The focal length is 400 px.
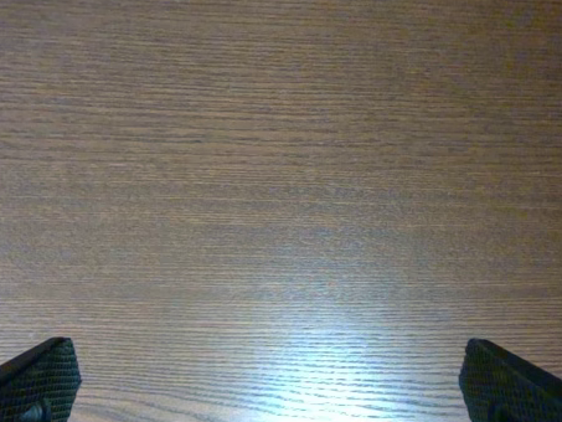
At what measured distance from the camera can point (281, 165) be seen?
0.804 ft

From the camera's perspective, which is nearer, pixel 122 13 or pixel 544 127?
pixel 122 13

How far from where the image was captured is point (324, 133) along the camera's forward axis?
245mm

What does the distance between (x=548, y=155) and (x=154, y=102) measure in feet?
0.814

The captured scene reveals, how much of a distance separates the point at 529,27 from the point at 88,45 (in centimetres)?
26.3

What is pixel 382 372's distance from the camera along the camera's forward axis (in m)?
0.271

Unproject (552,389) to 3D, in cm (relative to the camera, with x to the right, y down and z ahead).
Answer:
(4.6, 3.0, 6.9)

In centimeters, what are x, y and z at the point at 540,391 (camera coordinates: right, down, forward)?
(4.4, 3.1, 7.0)

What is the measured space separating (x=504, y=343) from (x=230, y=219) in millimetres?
203

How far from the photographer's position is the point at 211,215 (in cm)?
24.5

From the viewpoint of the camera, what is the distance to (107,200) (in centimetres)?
23.8

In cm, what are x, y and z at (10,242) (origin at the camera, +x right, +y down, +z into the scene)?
(-16.4, 1.9, 23.6)

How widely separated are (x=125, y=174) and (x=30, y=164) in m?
0.056

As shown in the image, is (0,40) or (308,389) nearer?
(0,40)

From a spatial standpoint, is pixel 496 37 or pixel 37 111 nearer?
pixel 37 111

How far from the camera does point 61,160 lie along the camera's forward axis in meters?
0.232

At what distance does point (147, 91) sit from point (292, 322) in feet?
0.549

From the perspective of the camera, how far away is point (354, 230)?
0.837ft

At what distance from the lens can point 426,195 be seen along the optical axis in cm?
25.7

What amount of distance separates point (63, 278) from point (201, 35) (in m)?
0.168

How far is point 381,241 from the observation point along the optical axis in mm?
258
